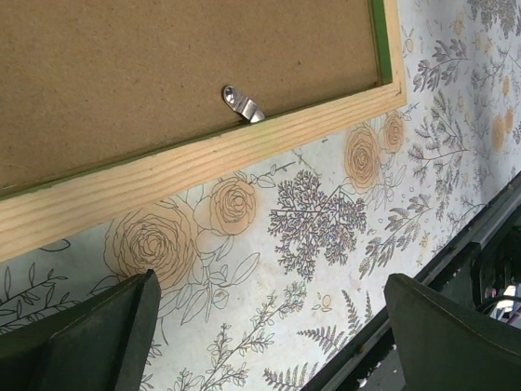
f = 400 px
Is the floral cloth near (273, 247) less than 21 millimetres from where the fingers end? No
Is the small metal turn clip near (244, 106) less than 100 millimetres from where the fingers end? Yes
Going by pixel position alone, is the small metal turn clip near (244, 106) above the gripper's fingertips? Yes
